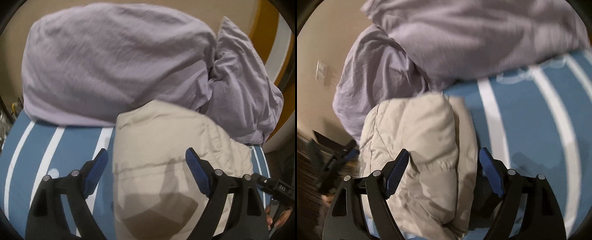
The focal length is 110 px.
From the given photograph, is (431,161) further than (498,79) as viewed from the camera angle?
No

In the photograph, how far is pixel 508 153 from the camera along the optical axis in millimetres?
148

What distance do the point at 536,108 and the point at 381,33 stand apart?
0.407 metres

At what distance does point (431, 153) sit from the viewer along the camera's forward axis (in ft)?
0.361

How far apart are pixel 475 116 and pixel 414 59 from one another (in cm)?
18.8

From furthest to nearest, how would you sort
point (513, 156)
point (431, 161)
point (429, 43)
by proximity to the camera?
point (429, 43), point (513, 156), point (431, 161)

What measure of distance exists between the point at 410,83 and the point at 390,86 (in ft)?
0.197

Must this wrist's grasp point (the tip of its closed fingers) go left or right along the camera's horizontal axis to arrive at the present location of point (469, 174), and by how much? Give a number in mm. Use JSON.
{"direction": "right", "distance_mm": 27}

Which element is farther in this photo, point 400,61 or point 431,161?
point 400,61

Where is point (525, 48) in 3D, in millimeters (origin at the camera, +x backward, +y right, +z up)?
(-152, 163, 144)

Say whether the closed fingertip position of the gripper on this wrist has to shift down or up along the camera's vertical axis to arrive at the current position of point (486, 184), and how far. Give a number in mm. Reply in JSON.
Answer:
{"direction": "down", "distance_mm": 53}

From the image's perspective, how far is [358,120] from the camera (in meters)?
0.363

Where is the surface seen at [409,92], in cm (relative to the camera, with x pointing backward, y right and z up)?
(-31.9, -10.4, 8.0)

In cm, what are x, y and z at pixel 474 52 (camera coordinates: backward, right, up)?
(-18.6, 5.7, 12.9)

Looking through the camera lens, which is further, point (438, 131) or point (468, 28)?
point (468, 28)

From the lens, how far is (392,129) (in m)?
0.161

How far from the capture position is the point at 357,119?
0.358m

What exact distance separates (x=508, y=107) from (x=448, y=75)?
0.504 ft

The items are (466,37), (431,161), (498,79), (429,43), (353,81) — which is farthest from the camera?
(353,81)

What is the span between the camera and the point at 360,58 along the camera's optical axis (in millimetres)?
224

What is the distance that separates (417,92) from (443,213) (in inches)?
12.01

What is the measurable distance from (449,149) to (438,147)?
0.012 meters

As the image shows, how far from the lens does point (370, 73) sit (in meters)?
0.262

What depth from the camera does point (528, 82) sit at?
0.171 metres

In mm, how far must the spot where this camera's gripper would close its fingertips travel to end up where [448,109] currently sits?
49

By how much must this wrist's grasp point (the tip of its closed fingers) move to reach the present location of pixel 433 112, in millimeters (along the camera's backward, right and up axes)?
(0, -14, 45)

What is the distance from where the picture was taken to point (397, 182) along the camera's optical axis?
76mm
